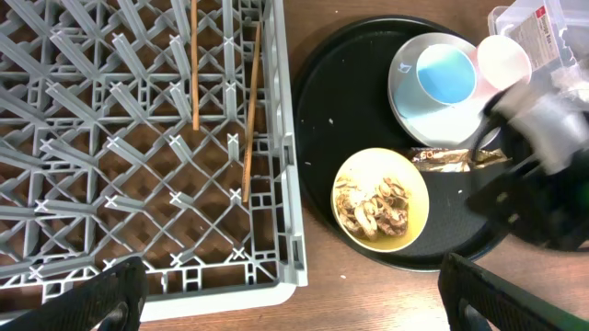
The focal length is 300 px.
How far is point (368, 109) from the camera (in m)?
0.42
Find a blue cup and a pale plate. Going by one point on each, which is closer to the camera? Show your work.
Blue cup: pixel (446, 74), depth ≈ 36.4 cm
Pale plate: pixel (440, 128), depth ≈ 43.2 cm
Compare the depths: 36.4 < 43.2
Closer to the camera: blue cup
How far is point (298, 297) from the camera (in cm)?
35.7
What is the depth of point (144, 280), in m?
0.10
